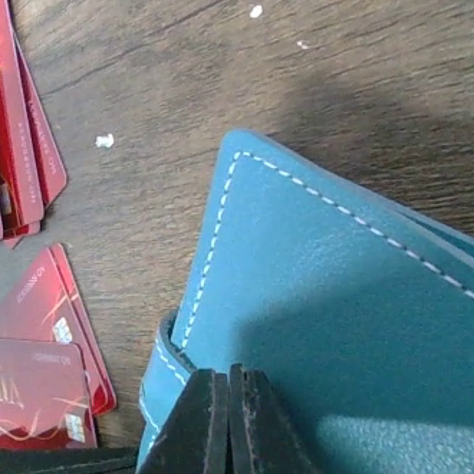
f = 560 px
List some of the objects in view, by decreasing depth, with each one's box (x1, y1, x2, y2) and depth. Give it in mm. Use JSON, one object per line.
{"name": "red plastic card", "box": [3, 223, 42, 248], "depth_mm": 202}
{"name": "red plastic card", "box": [16, 42, 68, 208], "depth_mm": 176}

